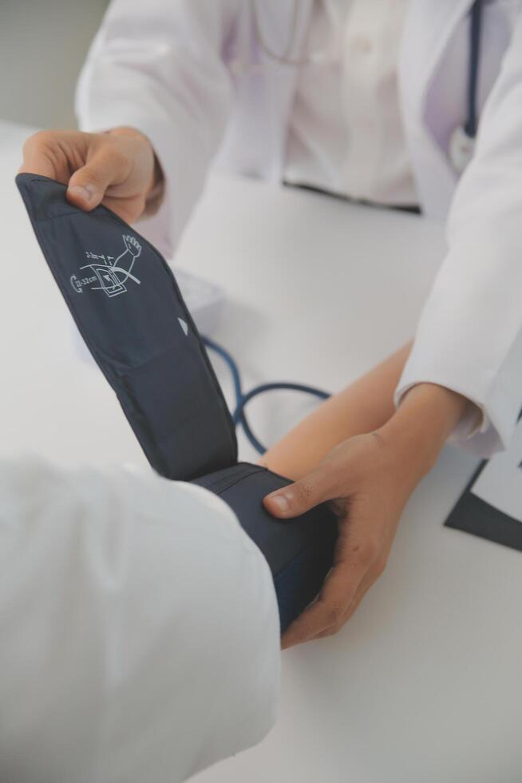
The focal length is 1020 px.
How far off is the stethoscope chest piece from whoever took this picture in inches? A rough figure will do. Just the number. 36
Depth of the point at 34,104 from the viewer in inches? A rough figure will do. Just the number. 48
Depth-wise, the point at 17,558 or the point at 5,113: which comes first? point at 17,558
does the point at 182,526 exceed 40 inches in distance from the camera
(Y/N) N
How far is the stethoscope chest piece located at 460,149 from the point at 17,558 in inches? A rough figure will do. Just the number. 25
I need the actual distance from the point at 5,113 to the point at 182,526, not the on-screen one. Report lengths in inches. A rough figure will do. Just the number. 34
